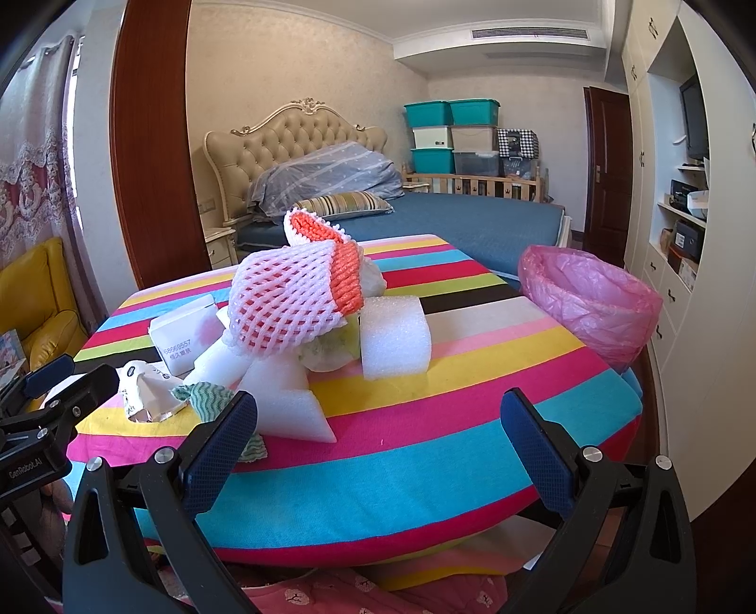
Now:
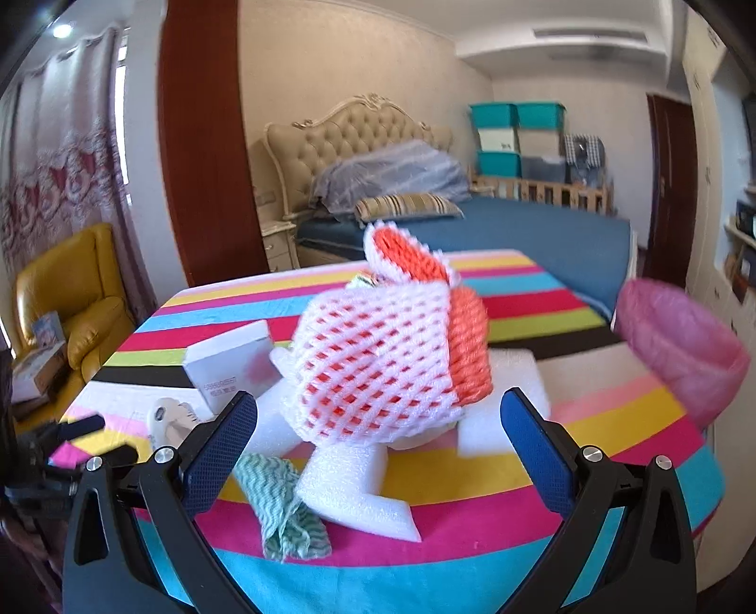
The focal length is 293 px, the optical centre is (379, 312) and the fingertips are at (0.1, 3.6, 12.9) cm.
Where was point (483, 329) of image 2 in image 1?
[354, 263]
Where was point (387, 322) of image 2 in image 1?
[292, 266]
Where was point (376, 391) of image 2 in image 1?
[284, 309]
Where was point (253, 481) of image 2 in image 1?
[205, 400]
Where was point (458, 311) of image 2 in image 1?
[339, 255]
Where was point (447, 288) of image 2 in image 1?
[334, 243]
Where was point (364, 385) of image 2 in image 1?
[276, 306]
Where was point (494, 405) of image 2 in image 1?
[384, 331]
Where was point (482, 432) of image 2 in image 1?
[382, 358]
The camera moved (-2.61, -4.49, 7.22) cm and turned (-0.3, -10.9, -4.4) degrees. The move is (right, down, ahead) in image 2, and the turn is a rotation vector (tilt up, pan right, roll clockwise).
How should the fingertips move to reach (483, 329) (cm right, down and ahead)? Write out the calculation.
Match in image 1: (354, 263)
Lens distortion: small
Without the rotation = (354, 263) rotated by (0.3, 10.9, 4.4) degrees = (414, 262)
Disparity in x = 414 - 483 = -69 px
Pixels from centre = 414 - 379 = 35 px
Depth = (focal length × move right - pixels from centre × move ahead) / disparity = (293 × (-2.61) - 35 × 7.22) / (-69) = (-764.73 - 252.7) / (-69) = -1017.43 / (-69) = 14.7 cm
Right of the camera ≈ 5.5 cm
Down from the camera ≈ 0.9 cm
From the fingertips = (right, down, depth) - fingertips = (5.5, 0.9, 14.7) - (0.1, 3.6, 12.9) = (5.4, -2.7, 1.8) cm
Between the fingers? no
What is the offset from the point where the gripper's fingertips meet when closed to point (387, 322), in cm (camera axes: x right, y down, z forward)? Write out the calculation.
Match in image 1: (292, 266)
Lens distortion: small
Without the rotation = (292, 266) rotated by (0.3, 10.9, 4.4) degrees = (354, 262)
Disparity in y = 262 - 322 = -60 px
Pixels from centre = 262 - 312 = -50 px
Depth = (focal length × move down - pixels from centre × move ahead) / disparity = (293 × (-4.49) - (-50) × 7.22) / (-60) = (-1315.57 - (-361)) / (-60) = -954.57 / (-60) = 15.9 cm
Right of the camera = (x - centre x) × depth / focal length = (387 - 379) × 15.9 / 293 = 0.4 cm
Down from the camera = (y - centre y) × depth / focal length = (322 - 312) × 15.9 / 293 = 0.5 cm
From the fingertips = (right, down, depth) - fingertips = (0.4, 0.5, 15.9) - (0.1, 3.6, 12.9) = (0.3, -3.1, 3.0) cm
Between the fingers? no
